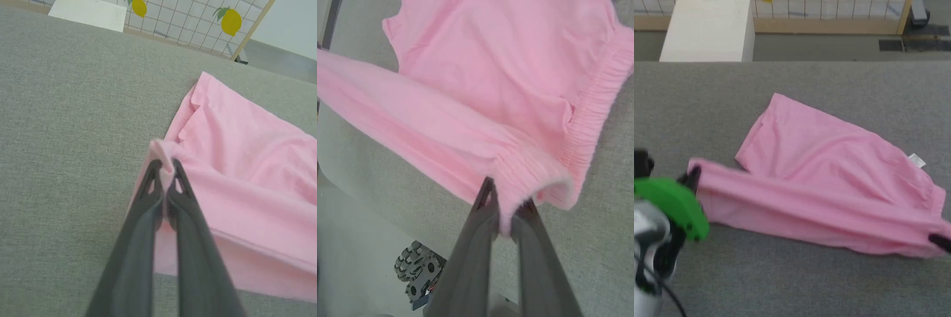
**Find the distance between the spot at pixel (615, 150) and the camera. Answer in a sentence.**
The spot at pixel (615, 150) appears at a camera distance of 13.9 centimetres.

**Tell me if the spot at pixel (368, 153) is nearer to the camera than 70 centimetres. Reply YES or NO.**
YES

**What's the depth of the gathered waistband at pixel (597, 101) in this frame? Answer in a sentence.**
The gathered waistband at pixel (597, 101) appears at a camera distance of 13.2 centimetres.

**How far do you reckon the gathered waistband at pixel (597, 101) is from the spot at pixel (615, 150)? Answer in a sentence.**
From the gathered waistband at pixel (597, 101) to the spot at pixel (615, 150) it is 3.5 centimetres.

**Give the 3D distance separating the spot at pixel (586, 58) and the spot at pixel (368, 153). Answer in a sentence.**
A string stretched from the spot at pixel (586, 58) to the spot at pixel (368, 153) would measure 34.2 centimetres.

**How much distance separates the camera from the spot at pixel (631, 164)? Answer in a sentence.**
In camera coordinates, the spot at pixel (631, 164) has a depth of 13.3 centimetres.

